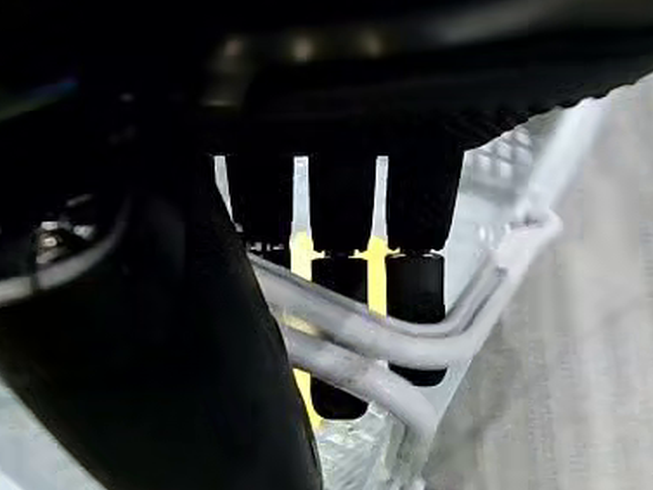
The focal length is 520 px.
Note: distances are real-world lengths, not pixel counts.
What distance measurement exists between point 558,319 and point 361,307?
1.807 ft

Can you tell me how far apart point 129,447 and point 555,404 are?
0.591 meters

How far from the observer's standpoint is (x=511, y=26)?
6.4 centimetres

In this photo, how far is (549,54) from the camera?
0.067 meters

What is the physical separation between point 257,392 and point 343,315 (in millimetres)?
50

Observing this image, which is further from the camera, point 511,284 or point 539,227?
point 539,227

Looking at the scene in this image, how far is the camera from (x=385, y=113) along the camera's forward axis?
0.073 metres

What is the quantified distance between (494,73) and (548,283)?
60.6 cm

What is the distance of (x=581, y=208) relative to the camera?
0.659m

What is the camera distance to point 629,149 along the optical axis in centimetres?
68.8

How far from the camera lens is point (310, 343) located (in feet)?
0.359

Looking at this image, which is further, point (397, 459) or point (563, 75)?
point (397, 459)

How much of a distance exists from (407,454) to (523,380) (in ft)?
1.596

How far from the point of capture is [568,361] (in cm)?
58.1

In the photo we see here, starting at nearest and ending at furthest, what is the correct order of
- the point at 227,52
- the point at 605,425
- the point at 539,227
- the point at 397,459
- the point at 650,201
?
the point at 227,52 < the point at 397,459 < the point at 539,227 < the point at 605,425 < the point at 650,201

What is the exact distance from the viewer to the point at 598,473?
529 mm

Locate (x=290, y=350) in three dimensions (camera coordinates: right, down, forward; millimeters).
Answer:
(-8, 22, 106)

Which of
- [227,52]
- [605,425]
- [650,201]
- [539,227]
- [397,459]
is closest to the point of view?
[227,52]

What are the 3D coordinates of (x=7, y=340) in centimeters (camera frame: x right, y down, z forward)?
(-3.1, 0.9, 4.9)

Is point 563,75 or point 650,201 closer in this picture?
point 563,75

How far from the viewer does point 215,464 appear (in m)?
0.064

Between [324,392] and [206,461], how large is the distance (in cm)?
6.4

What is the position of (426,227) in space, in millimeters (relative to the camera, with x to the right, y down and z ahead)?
(24, -4, 129)
